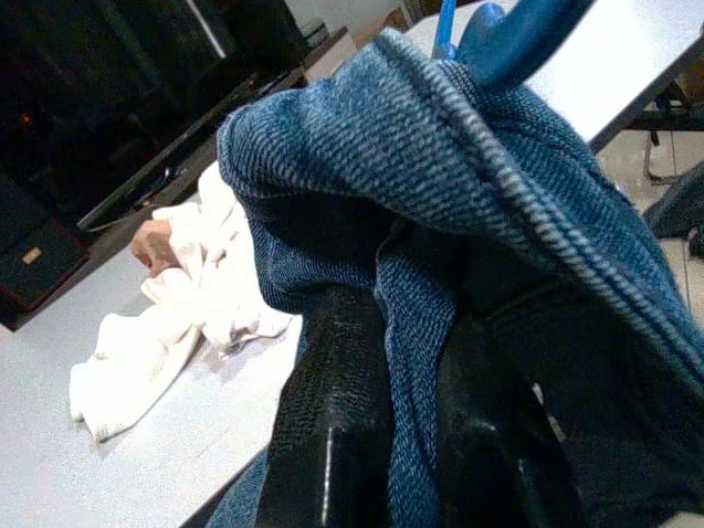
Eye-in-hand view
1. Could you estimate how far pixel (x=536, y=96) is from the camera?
6.5 cm
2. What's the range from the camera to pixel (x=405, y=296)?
7.3 cm
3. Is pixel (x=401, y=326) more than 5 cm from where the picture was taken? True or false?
true
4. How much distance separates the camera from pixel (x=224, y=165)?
7.4 cm
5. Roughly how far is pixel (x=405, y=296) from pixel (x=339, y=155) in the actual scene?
2.6 cm
